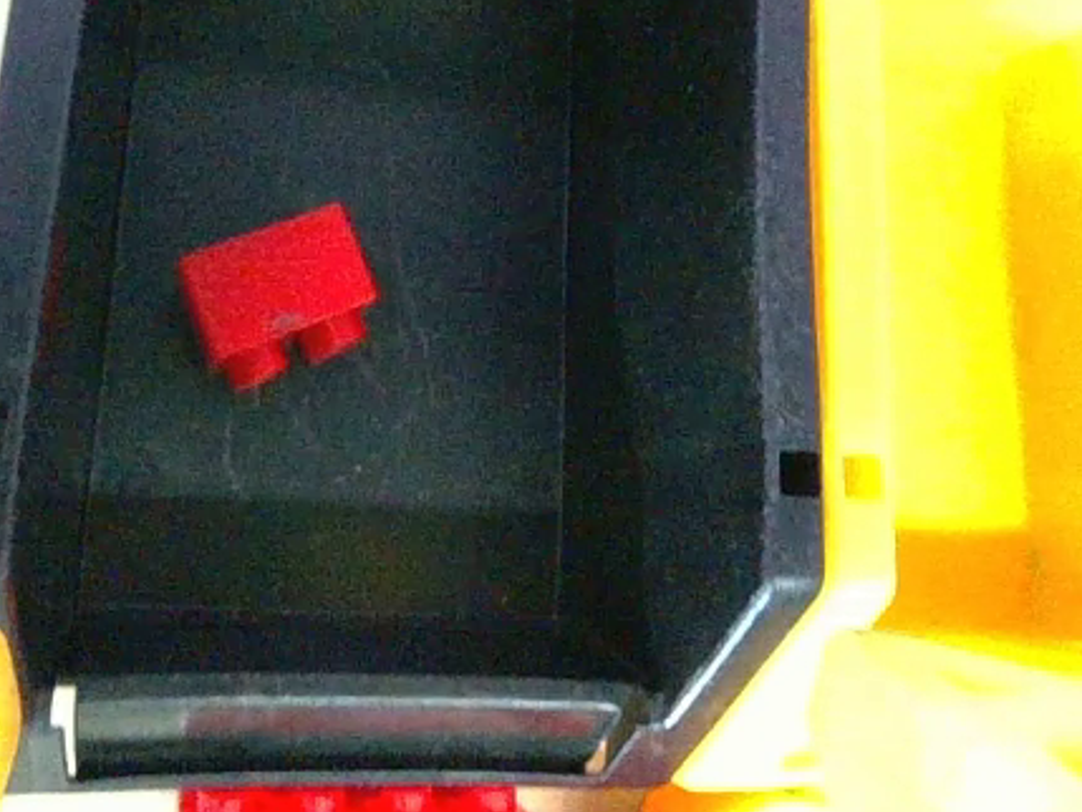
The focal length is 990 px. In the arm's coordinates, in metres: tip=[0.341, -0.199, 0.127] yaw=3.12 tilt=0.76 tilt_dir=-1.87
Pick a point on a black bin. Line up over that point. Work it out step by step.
Black bin: pixel (26, 208)
Spot straight below the gripper: (279, 564)
Offset right in the image ≈ -0.043 m
Offset up in the image ≈ 0.047 m
Image right, in the arm's axes = (cos(yaw), sin(yaw)) = (cos(3.12), sin(3.12)) = (-1.000, 0.022)
Image up, in the arm's axes = (-sin(yaw), cos(yaw)) = (-0.022, -1.000)
Move = offset right · image right + offset up · image up = -0.043 · (-1.000, 0.022) + 0.047 · (-0.022, -1.000) = (0.042, -0.048) m
Target = tip + move = (0.341, -0.199) + (0.042, -0.048) = (0.383, -0.247) m
Distance to move = √(0.042² + (-0.048)²) = 0.064 m
Already lined up (within 0.02 m)? 0.064 ≥ 0.02, so no
